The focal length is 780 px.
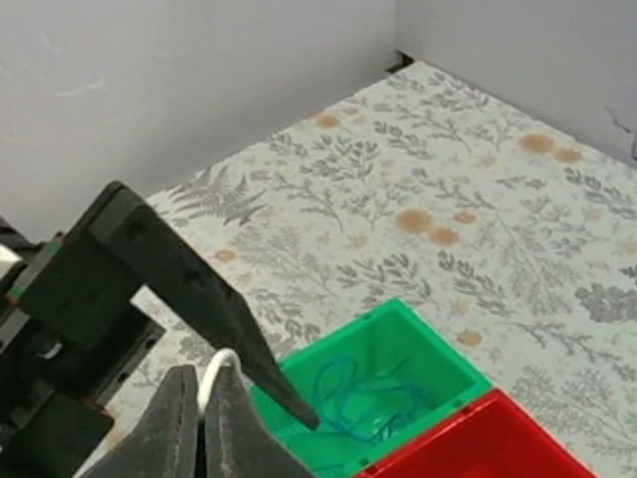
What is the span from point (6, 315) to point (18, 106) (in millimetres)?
618

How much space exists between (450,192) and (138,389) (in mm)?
420

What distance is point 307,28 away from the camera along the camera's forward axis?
1049 mm

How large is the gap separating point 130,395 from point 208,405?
636 millimetres

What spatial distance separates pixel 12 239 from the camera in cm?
33.5

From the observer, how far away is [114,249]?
279mm

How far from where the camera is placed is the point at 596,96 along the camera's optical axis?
0.948 meters

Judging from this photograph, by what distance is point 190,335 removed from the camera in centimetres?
77.4

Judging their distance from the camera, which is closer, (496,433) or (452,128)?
(496,433)

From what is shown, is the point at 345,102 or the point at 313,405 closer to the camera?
the point at 313,405

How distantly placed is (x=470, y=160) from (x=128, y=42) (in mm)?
422

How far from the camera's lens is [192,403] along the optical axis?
0.118m

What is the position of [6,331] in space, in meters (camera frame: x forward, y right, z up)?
(0.275, -0.115, -0.034)

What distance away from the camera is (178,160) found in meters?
1.016

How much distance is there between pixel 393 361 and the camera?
70.5 centimetres

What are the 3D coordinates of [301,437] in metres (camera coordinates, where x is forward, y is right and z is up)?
(0.679, -0.015, -0.173)

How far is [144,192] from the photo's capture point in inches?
39.70

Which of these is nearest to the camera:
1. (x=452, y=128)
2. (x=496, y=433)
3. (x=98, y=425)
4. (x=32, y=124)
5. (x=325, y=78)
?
(x=98, y=425)

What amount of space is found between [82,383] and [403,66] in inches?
37.34

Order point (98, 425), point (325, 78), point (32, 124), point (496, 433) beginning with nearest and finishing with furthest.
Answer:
point (98, 425) < point (496, 433) < point (32, 124) < point (325, 78)

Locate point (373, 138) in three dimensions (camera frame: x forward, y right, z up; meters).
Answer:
(1.007, 0.065, 0.125)

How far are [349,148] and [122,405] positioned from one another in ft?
1.460

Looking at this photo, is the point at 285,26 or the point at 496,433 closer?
the point at 496,433
